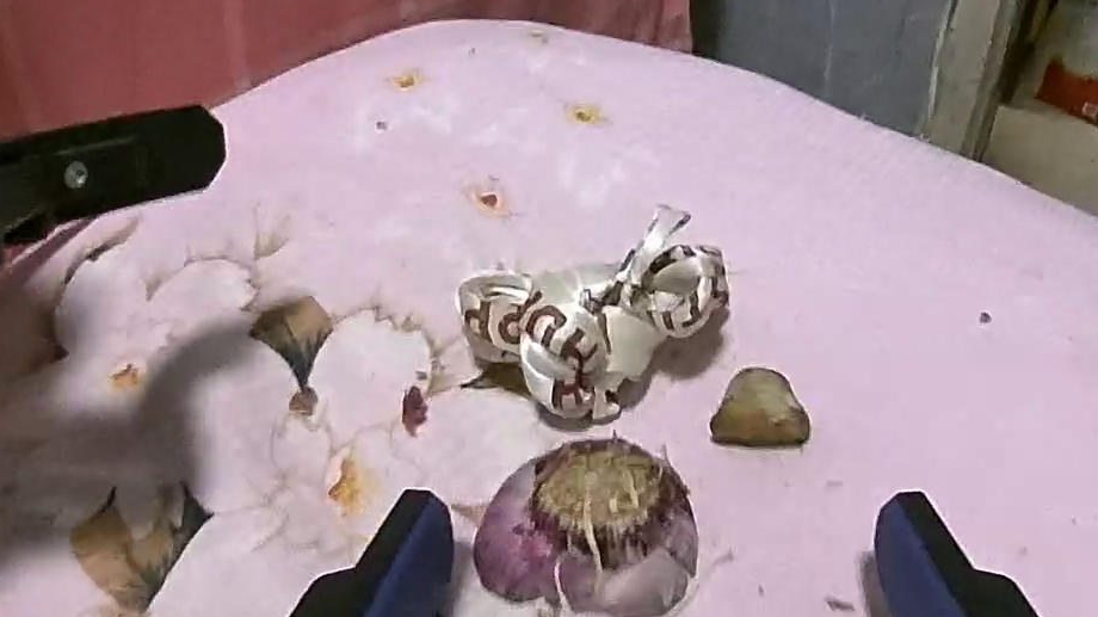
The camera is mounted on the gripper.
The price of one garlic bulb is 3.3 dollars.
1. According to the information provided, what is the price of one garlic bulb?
The price of one garlic bulb is 3.3 dollars.
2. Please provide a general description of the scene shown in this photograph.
A floral-patterned surface holds a bulb with dry roots, a crumpled ribbon-like item with dark markings, and a small stone-like lump. Two gripper fingers reach in from the lower edge, and another dark mechanical part is visible at the left. Hanging fabric can be seen in the background.
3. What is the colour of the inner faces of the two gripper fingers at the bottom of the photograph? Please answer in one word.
Blue
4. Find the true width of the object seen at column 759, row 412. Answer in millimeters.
Roughly 18 mm.
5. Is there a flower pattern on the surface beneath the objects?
Yes, the surface has a flower pattern.
